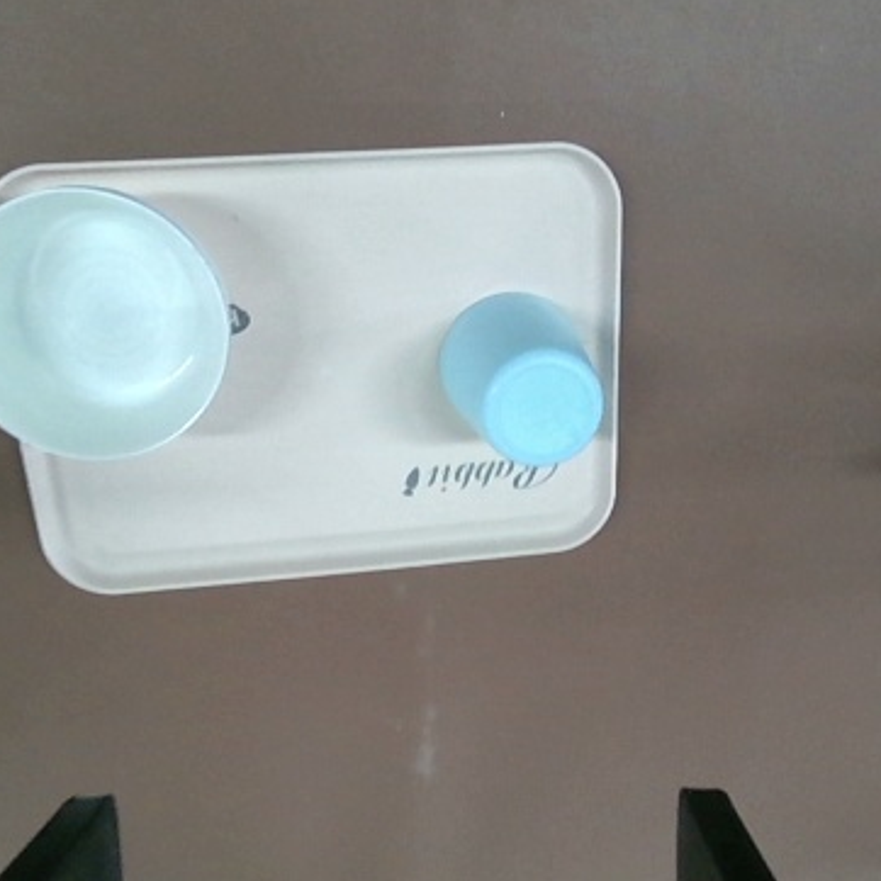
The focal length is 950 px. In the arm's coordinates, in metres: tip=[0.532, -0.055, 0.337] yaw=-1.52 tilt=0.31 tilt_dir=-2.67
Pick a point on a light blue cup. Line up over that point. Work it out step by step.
Light blue cup: at (517, 371)
Where the gripper would land: (351, 335)
Offset right in the image ≈ 0.069 m
Offset up in the image ≈ 0.001 m
Image right, in the arm's axes = (cos(yaw), sin(yaw)) = (cos(-1.52), sin(-1.52)) = (0.051, -0.999)
Image up, in the arm's axes = (-sin(yaw), cos(yaw)) = (0.999, 0.051)
Move = offset right × image right + offset up × image up = 0.069 × (0.051, -0.999) + 0.001 × (0.999, 0.051) = (0.005, -0.069) m
Goal = tip + move = (0.532, -0.055) + (0.005, -0.069) = (0.537, -0.124) m
Length of the move = √(0.005² + (-0.069)²) = 0.069 m
Lined up before the move (within 0.02 m)? 0.069 ≥ 0.02, so no
